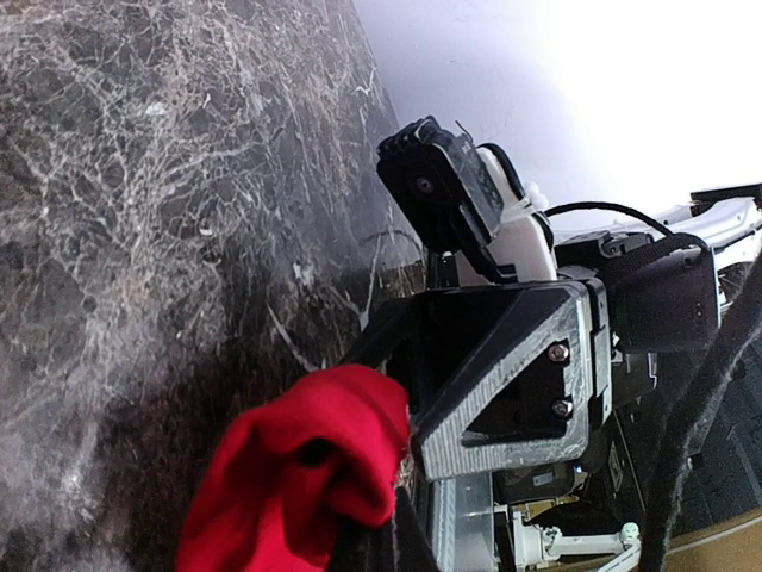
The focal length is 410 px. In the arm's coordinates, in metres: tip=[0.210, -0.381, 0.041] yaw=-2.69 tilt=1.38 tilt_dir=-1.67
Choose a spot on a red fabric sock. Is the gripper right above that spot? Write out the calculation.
Red fabric sock: pixel (268, 517)
Where the gripper would land: (246, 498)
Offset right in the picture ≈ -0.025 m, after correcting for the viewing angle (in raw pixels, the point is right of the landing spot)
Offset up in the picture ≈ -0.006 m
Picture right, in the arm's axes = (cos(yaw), sin(yaw)) = (cos(-2.69), sin(-2.69)) = (-0.900, -0.436)
Picture up, in the arm's axes = (-sin(yaw), cos(yaw)) = (0.436, -0.900)
Move = offset right · picture right + offset up · picture up = -0.025 · (-0.900, -0.436) + (-0.006) · (0.436, -0.900) = (0.020, 0.016) m
New position = tip + move = (0.210, -0.381) + (0.020, 0.016) = (0.230, -0.365) m
Length of the move = √(0.020² + 0.016²) = 0.026 m
Lined up (within 0.02 m)? 0.026 ≥ 0.02, so no
